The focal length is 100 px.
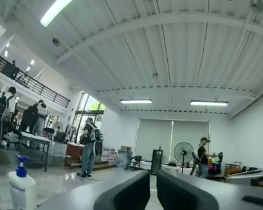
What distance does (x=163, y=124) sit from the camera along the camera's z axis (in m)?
4.590

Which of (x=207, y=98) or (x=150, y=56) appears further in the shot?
(x=207, y=98)

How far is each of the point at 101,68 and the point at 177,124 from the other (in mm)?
3978

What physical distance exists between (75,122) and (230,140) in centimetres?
909.0

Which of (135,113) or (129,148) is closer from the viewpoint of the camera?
(129,148)

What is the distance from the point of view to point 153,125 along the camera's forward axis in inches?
187.76

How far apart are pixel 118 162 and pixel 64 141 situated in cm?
467.8

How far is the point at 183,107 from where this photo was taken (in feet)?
12.761

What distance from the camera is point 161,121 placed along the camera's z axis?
4.697 metres

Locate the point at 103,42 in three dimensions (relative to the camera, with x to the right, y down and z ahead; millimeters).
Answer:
(-640, -1369, 2037)

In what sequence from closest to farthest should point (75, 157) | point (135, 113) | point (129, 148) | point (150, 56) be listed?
point (150, 56) → point (75, 157) → point (129, 148) → point (135, 113)

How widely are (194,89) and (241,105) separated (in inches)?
86.64

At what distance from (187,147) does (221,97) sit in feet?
7.417

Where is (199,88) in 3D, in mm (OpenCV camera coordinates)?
(1980, -568, 2456)

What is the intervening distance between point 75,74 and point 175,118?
14.917ft

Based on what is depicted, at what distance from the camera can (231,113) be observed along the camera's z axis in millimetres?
2875

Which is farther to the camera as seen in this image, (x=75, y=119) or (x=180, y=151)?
(x=75, y=119)

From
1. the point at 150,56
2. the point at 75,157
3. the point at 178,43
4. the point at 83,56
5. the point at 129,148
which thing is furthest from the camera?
the point at 129,148

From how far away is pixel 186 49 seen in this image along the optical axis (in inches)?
64.88

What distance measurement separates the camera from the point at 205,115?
147.45 inches

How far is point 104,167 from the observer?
11.406 feet

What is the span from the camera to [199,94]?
2513 millimetres

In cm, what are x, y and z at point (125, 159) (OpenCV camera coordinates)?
(-37.2, 247.0, 405.1)
